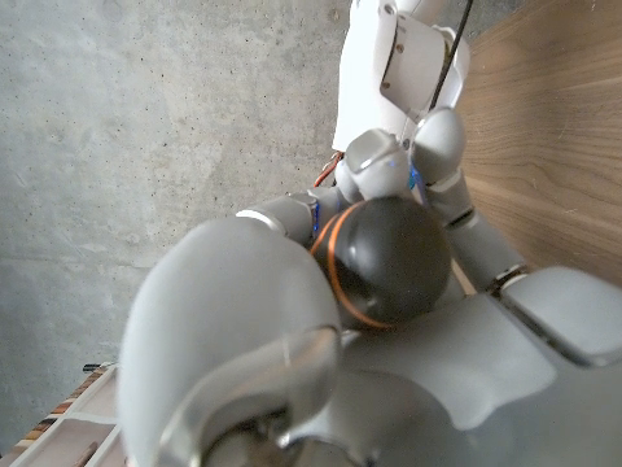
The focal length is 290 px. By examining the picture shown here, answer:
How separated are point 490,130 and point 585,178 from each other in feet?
0.639

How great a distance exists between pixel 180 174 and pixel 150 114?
16.3 cm

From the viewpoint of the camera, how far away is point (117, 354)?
1.103 meters

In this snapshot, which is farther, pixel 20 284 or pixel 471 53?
pixel 20 284

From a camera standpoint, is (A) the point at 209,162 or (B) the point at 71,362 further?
(B) the point at 71,362

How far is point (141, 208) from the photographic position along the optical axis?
3.091 feet

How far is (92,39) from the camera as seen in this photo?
828 mm

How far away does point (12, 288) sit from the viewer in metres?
1.060

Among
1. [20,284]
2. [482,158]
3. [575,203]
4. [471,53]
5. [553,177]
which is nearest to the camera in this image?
[575,203]

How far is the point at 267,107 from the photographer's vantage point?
826mm

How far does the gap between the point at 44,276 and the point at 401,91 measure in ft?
4.200

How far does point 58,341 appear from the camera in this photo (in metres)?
1.110

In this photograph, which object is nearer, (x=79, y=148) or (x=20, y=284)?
(x=79, y=148)

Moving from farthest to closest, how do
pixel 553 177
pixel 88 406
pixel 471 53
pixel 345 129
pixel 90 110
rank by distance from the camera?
1. pixel 90 110
2. pixel 88 406
3. pixel 471 53
4. pixel 553 177
5. pixel 345 129

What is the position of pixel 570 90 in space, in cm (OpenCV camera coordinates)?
(25.6, -12.9, 26.4)

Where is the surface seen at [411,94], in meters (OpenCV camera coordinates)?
(0.072, -0.091, 0.202)

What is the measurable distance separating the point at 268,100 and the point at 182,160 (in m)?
0.305

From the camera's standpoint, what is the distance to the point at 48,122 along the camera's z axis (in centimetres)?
89.7

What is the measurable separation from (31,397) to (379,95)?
164.2 centimetres

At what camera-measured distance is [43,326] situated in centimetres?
109.6

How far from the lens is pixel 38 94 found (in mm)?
879

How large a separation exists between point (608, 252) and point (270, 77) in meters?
0.795

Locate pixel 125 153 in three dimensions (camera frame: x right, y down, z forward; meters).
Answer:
(-0.538, -0.213, 0.901)
